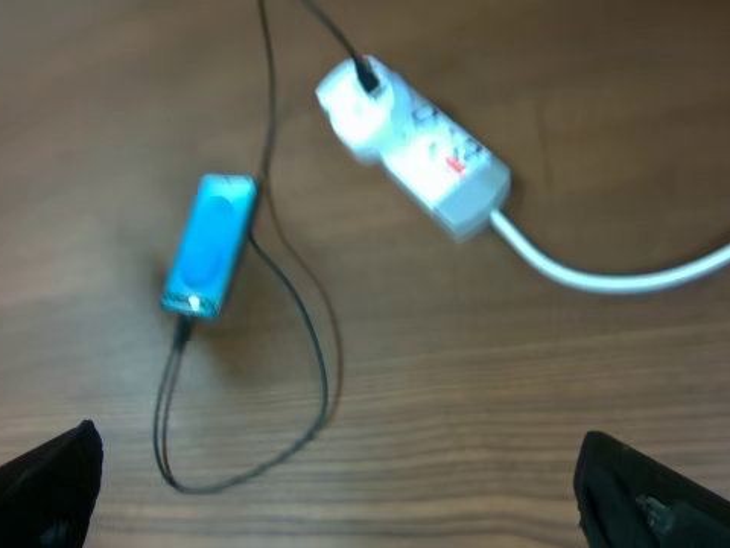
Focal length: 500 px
How long would a straight line from the point at (8, 203) to the point at (98, 324) be?
1: 260 mm
2: 124 mm
=> 1: 260 mm
Report the depth value at the point at (101, 122).
1: 608 mm
2: 347 mm
3: 1066 mm
=> 1: 608 mm
The point at (75, 273) is how far from the camera?
1: 1080 mm
2: 2170 mm
3: 268 mm
4: 538 mm
=> 4: 538 mm
